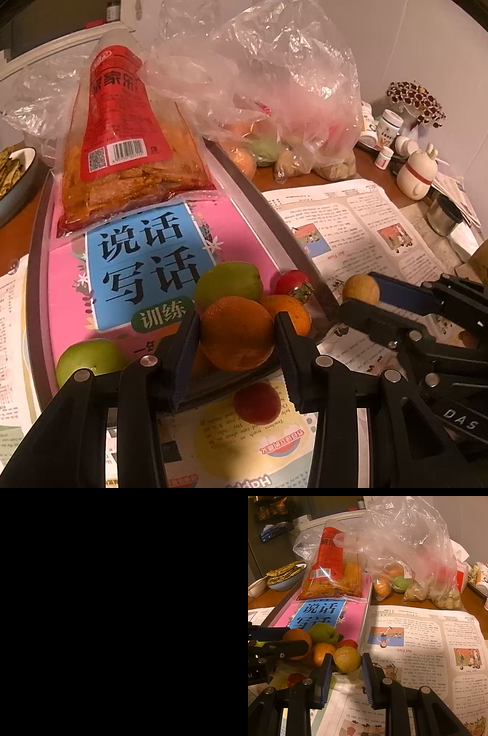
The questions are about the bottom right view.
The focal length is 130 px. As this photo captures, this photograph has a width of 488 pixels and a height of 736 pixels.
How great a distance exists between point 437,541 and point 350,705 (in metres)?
0.282

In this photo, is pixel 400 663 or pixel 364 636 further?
pixel 364 636

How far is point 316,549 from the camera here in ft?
1.336

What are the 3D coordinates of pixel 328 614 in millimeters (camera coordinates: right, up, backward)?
(-81, 4, -258)

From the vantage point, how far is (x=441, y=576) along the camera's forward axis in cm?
21.2

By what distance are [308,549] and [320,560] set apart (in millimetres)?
205

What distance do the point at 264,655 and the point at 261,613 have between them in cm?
35.2

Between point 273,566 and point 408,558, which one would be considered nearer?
point 408,558

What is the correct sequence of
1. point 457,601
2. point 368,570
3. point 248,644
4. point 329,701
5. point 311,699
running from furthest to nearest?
point 368,570 > point 457,601 > point 248,644 > point 329,701 > point 311,699

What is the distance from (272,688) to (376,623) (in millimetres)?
207

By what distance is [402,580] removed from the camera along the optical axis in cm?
27.8

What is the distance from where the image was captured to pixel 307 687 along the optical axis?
0.063 m

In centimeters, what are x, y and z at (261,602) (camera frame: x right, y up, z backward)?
(-40.9, 6.1, -37.0)

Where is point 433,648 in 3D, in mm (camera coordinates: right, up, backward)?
(112, -51, -191)

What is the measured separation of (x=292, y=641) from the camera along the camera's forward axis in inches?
4.55

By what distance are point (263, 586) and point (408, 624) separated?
594 millimetres

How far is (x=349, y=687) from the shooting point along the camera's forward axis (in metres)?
0.154

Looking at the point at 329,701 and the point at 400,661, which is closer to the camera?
the point at 329,701

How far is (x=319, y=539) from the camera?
420 millimetres

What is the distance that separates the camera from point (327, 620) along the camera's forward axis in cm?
24.5

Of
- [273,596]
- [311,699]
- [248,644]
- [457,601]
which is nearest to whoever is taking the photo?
[311,699]

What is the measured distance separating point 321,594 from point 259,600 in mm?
350

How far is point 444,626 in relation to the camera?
0.728ft
